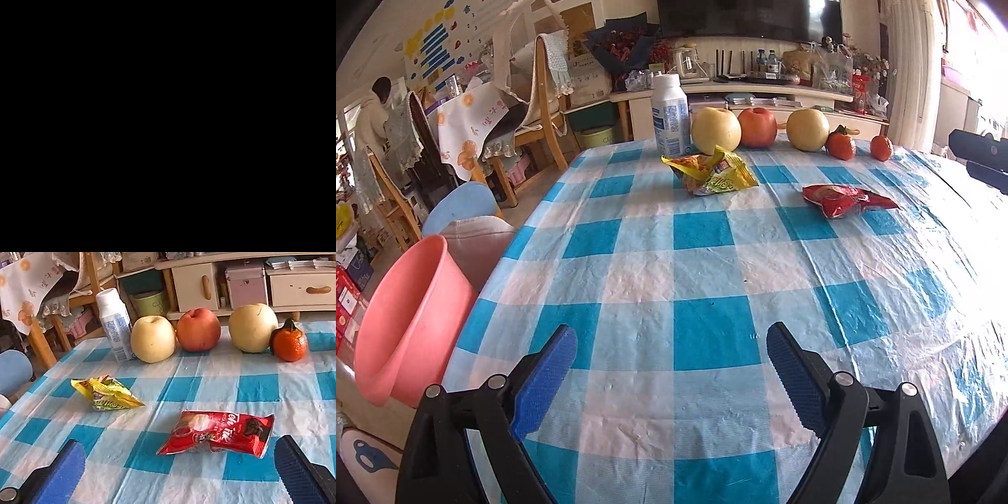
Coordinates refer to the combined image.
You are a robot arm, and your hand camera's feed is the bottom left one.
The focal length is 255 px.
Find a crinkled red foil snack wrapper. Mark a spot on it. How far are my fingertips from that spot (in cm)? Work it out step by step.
Where the fingertips would meet: at (180, 441), depth ≈ 12.9 cm
Crinkled red foil snack wrapper: at (216, 434), depth ≈ 24.4 cm
Forward = object depth − fingertip depth = 24.4 − 12.9 = 11.5 cm
Right of the fingertips ≈ 3.6 cm
Down from the fingertips ≈ 2.6 cm
Total distance = √(forward² + right² + down²) = √(11.5² + 3.6² + 2.6²) = 12.3 cm
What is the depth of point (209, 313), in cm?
41.4
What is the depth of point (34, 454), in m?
0.31
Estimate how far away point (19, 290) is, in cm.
119.2
